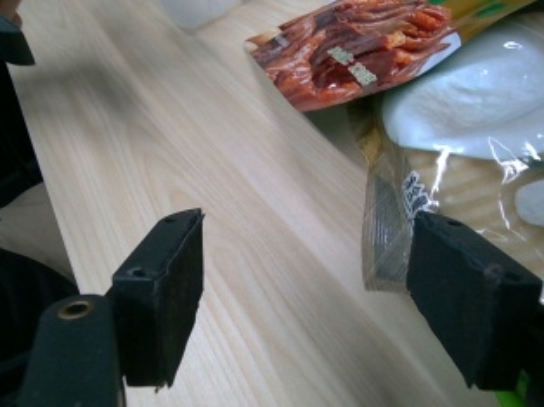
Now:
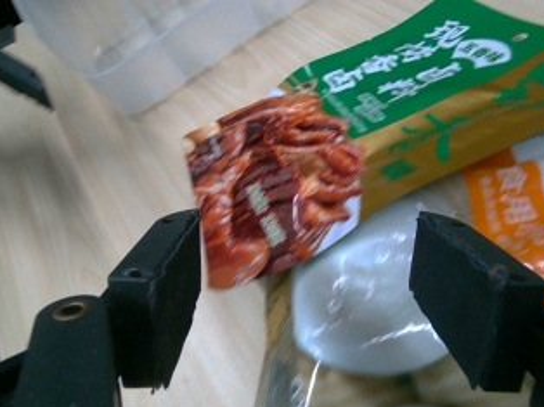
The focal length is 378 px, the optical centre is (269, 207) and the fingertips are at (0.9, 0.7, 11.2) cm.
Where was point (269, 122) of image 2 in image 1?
[339, 9]
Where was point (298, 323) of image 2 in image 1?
[403, 132]
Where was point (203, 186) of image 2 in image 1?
[274, 66]
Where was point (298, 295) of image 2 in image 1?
[398, 113]
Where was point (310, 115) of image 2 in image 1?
[382, 2]
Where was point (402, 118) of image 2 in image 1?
out of view
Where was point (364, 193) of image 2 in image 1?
[460, 28]
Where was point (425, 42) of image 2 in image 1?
out of view
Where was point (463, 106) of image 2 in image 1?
out of view
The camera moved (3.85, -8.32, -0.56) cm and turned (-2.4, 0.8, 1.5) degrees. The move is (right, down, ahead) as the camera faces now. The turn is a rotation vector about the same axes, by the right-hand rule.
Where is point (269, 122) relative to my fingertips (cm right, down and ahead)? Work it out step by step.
Same point in image 1: (339, 9)
Lens distortion: small
Without the rotation = (339, 9) rotated by (2.4, -0.8, -1.5) degrees = (330, -13)
Shift in y = -13 - 122 = -135 px
Pixels from centre = -13 - 207 = -220 px
Depth = (focal length * move down - pixels from centre * move ahead) / shift = (378 * (-8.32) - (-220) * (-0.56)) / (-135) = (-3144.96 - 123.2) / (-135) = -3268.16 / (-135) = 24.2 cm
Right of the camera = (x - centre x) * depth / focal length = (269 - 269) * 24.2 / 378 = 0.0 cm
Down from the camera = (y - centre y) * depth / focal length = (122 - 207) * 24.2 / 378 = -5.4 cm
From the fingertips = (right, down, depth) - fingertips = (0.0, -5.4, 24.2) - (0.9, 0.7, 11.2) = (-0.9, -6.1, 13.0) cm
Would the fingertips close on that exact spot? no
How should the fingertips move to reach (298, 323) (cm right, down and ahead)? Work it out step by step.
Same point in image 1: (403, 132)
Lens distortion: small
Without the rotation = (403, 132) rotated by (2.4, -0.8, -1.5) degrees = (396, 112)
Shift in y = 112 - 323 = -211 px
Pixels from centre = 112 - 207 = -95 px
Depth = (focal length * move down - pixels from centre * move ahead) / shift = (378 * (-8.32) - (-95) * (-0.56)) / (-211) = (-3144.96 - 53.2) / (-211) = -3198.16 / (-211) = 15.2 cm
Right of the camera = (x - centre x) * depth / focal length = (298 - 269) * 15.2 / 378 = 1.2 cm
Down from the camera = (y - centre y) * depth / focal length = (323 - 207) * 15.2 / 378 = 4.7 cm
From the fingertips = (right, down, depth) - fingertips = (1.2, 4.7, 15.2) - (0.9, 0.7, 11.2) = (0.3, 4.0, 4.0) cm
Would the fingertips close on that exact spot? no
